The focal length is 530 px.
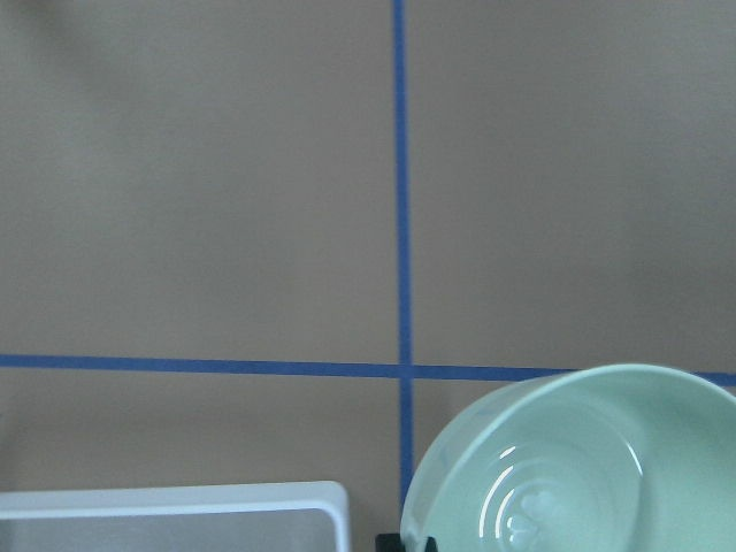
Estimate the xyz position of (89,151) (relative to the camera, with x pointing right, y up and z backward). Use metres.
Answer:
(-0.234, 0.107, -0.448)

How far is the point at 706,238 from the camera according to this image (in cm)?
40.2

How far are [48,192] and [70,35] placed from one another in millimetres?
145

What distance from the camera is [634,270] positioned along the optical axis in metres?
0.402

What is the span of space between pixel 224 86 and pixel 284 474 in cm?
31.6

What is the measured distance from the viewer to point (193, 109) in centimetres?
44.8

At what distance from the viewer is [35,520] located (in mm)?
398

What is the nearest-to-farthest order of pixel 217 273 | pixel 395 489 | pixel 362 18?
1. pixel 395 489
2. pixel 217 273
3. pixel 362 18

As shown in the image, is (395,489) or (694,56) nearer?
(395,489)

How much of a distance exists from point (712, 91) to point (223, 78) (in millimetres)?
396

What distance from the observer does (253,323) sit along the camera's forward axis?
414mm

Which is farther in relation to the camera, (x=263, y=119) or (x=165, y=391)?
(x=263, y=119)

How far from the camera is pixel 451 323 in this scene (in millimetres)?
404

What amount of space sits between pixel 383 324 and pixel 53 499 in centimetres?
25.2

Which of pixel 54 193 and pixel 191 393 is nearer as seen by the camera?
pixel 191 393

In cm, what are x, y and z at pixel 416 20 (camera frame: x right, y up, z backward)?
(4.1, 21.8, -44.9)

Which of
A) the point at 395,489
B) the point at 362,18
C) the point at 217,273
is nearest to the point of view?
the point at 395,489

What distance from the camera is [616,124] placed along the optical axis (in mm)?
422

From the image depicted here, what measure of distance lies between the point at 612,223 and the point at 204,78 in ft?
1.156

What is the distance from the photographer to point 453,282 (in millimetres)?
410

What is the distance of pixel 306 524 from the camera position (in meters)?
0.385

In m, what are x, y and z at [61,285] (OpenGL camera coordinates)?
(-0.247, -0.005, -0.429)

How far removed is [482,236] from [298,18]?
9.59 inches
